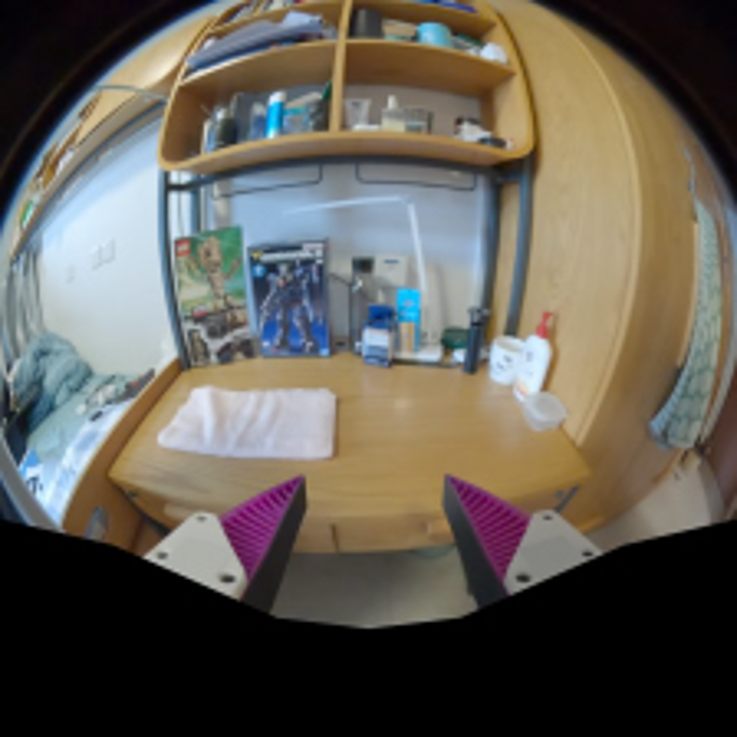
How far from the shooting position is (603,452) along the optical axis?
444 millimetres

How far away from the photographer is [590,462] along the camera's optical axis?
45.2 cm

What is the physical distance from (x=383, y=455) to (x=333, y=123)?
2.048 ft

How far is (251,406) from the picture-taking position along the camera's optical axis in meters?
0.549

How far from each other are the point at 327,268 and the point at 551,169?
583 millimetres

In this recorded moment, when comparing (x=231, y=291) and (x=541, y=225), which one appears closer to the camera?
(x=541, y=225)

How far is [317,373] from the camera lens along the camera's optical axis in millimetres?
698

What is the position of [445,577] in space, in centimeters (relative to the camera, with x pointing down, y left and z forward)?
(81.5, -29.8, 86.3)

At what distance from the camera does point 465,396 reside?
0.610 m

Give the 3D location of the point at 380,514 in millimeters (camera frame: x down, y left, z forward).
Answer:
(202, -15, 359)

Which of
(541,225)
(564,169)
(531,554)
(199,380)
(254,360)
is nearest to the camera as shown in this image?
(531,554)

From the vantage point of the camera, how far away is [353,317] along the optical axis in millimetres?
735

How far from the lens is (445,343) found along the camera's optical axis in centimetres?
80.4

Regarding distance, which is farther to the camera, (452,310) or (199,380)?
(452,310)

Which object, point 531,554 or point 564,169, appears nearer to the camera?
point 531,554

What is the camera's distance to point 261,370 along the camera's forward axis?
0.705 m

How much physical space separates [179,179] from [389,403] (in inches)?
36.21

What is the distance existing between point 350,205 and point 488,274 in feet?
1.504

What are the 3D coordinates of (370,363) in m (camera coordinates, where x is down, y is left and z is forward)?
(-0.010, -0.002, 0.732)

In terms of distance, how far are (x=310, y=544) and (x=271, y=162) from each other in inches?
32.49

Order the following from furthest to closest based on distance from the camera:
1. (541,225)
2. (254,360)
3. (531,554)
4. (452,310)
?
1. (452,310)
2. (254,360)
3. (541,225)
4. (531,554)

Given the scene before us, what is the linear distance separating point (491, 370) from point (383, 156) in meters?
0.589

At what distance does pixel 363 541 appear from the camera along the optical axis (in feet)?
1.314
